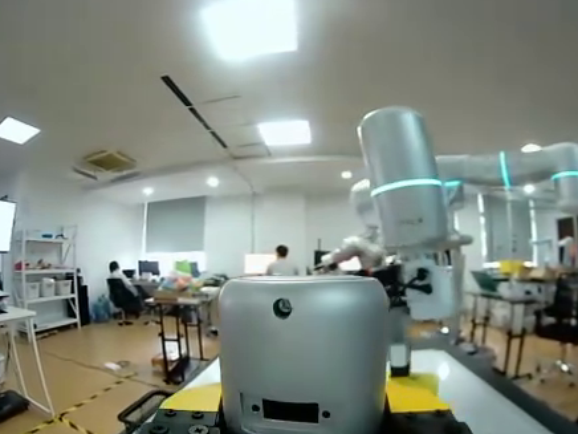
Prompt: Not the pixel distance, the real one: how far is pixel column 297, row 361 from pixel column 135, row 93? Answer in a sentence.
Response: Measured in 3D, the distance from pixel column 297, row 361 to pixel column 135, row 93 is 293 cm.

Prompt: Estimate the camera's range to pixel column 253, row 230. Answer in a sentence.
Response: The camera sees pixel column 253, row 230 at a depth of 493 cm.

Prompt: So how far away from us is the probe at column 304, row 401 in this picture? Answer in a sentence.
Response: The probe at column 304, row 401 sits 6 cm from the camera.

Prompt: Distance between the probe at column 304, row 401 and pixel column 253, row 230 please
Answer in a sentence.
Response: The straight-line distance between the probe at column 304, row 401 and pixel column 253, row 230 is 492 cm.

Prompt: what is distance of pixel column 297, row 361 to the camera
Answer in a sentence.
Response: Pixel column 297, row 361 lies at roughly 6 cm from the camera.

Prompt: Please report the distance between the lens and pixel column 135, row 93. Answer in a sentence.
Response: Judging by eye, pixel column 135, row 93 is 225 cm from the camera.

